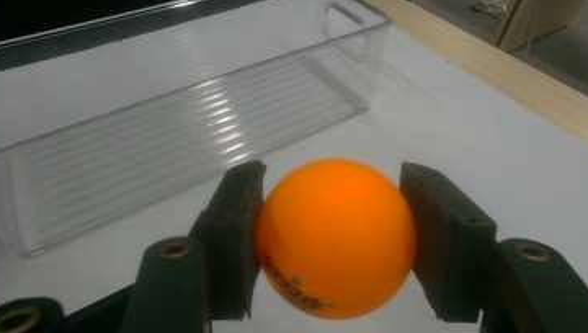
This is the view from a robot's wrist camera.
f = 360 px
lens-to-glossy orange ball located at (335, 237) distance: 75 millimeters
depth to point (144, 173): 214 millimeters
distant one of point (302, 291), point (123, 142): point (123, 142)
